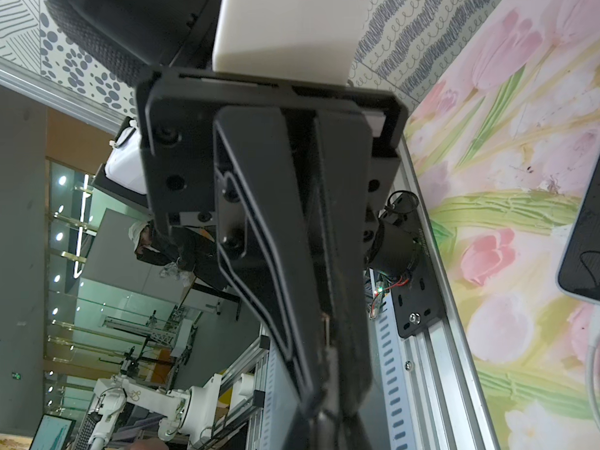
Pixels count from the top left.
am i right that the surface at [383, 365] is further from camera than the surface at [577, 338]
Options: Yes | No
Yes
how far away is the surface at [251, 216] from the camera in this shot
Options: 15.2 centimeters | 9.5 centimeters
9.5 centimeters
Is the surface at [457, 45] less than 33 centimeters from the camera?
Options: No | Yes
No
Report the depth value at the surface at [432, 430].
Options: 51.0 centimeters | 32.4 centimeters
32.4 centimeters
